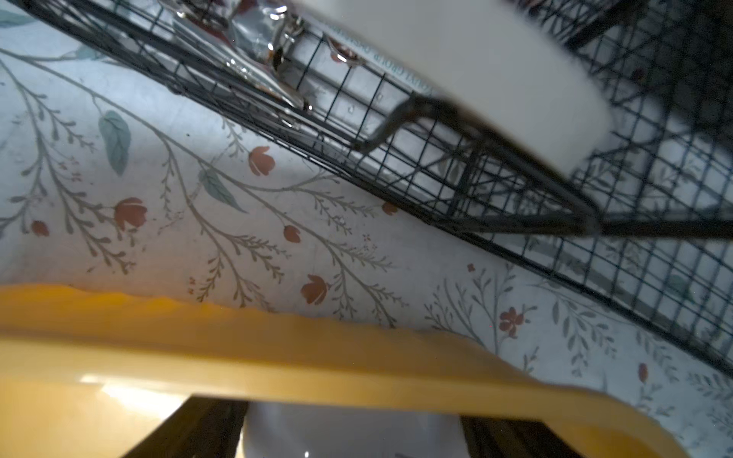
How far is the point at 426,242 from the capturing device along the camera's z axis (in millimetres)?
121

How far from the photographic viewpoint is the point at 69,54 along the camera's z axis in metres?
0.096

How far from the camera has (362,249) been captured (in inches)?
4.58

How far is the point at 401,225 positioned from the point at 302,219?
0.045m

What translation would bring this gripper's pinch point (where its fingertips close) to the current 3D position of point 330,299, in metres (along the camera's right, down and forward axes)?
(-0.013, -0.020, 0.018)

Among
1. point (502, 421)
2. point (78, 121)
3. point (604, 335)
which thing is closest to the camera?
point (502, 421)

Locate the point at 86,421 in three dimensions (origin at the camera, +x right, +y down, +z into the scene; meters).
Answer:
(-0.098, 0.067, 0.093)

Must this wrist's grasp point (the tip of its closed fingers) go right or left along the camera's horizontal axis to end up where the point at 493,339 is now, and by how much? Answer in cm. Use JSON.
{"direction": "right", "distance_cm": 6.7}

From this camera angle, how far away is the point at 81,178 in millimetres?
98

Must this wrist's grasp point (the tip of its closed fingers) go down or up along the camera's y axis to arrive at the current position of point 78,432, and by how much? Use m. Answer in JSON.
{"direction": "down", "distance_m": 0.019}

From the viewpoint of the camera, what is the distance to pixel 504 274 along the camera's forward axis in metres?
0.128

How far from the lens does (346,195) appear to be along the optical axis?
11.5 centimetres

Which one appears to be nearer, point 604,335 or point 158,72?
point 158,72

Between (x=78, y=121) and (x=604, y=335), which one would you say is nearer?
(x=78, y=121)

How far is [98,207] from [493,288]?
17.4cm

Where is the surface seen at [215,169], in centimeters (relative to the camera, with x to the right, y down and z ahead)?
(-5.9, -2.2, 10.7)

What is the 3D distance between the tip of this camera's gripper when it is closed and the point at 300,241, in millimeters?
54

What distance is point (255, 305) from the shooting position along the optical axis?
0.108 metres

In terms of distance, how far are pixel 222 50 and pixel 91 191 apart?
0.072 metres

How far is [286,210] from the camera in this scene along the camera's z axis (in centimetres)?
11.1

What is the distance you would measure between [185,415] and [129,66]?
0.382 feet

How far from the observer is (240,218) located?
108 millimetres

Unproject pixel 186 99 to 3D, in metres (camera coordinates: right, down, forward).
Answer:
(-0.069, -0.047, 0.104)

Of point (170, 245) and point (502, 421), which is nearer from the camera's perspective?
point (502, 421)

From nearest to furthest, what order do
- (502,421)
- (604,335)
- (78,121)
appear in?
(502,421)
(78,121)
(604,335)

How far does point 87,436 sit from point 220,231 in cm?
8.2

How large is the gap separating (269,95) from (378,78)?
5.0cm
